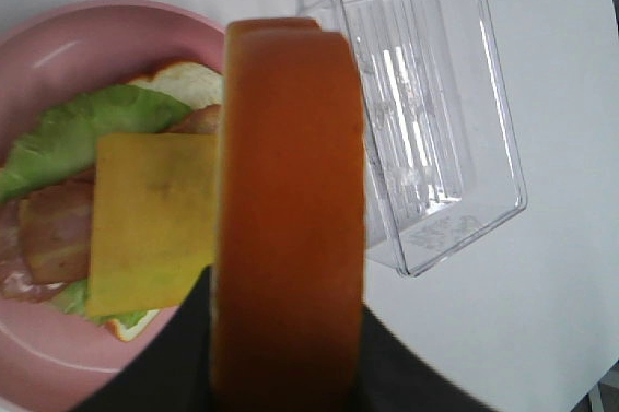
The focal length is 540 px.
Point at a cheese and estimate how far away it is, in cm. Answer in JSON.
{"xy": [155, 179], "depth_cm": 26.3}
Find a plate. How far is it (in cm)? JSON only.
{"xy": [39, 358], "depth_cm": 25.8}
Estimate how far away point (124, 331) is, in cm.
26.4
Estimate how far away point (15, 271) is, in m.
0.236
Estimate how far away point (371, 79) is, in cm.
39.0
